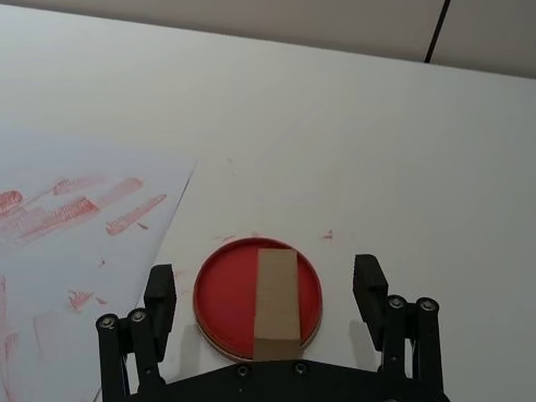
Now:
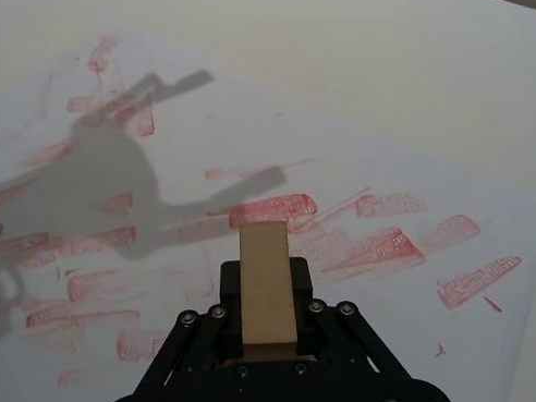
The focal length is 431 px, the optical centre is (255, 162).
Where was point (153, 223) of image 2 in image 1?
out of view
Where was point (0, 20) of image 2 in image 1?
out of view
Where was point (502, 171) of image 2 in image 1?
[162, 145]
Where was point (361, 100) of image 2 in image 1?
[65, 118]
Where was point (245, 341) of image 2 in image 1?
on the gripper
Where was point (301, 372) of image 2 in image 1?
on the gripper
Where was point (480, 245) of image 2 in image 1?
[140, 193]
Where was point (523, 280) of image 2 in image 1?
[165, 207]
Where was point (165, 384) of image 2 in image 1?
on the gripper
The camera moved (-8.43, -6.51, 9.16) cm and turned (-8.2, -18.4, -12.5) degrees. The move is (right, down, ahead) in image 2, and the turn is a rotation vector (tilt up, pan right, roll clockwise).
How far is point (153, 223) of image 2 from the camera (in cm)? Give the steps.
Same point in image 1: out of view, so can't triangulate
Depth by eye ≈ 22.3 cm
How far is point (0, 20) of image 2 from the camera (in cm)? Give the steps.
Same point in image 1: out of view, so can't triangulate
Depth by eye ≈ 33.5 cm
